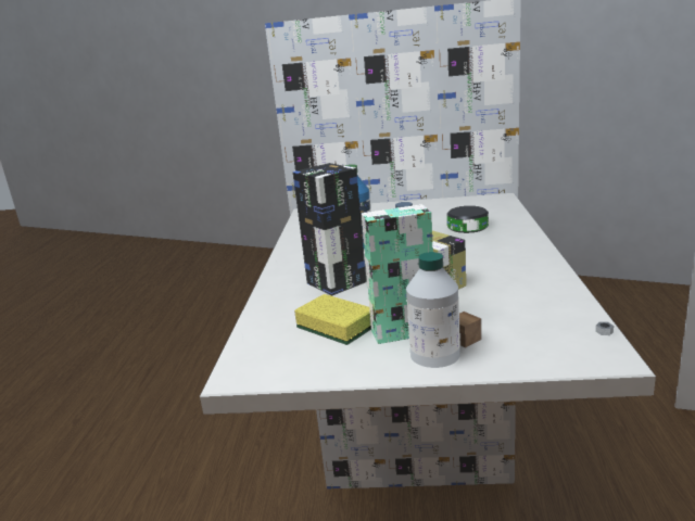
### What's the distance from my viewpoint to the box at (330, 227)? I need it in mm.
935mm.

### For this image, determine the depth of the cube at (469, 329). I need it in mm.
775mm.

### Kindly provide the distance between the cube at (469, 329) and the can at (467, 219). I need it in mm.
449mm.

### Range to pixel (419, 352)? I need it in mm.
742mm.

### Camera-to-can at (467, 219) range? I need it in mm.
1182mm.

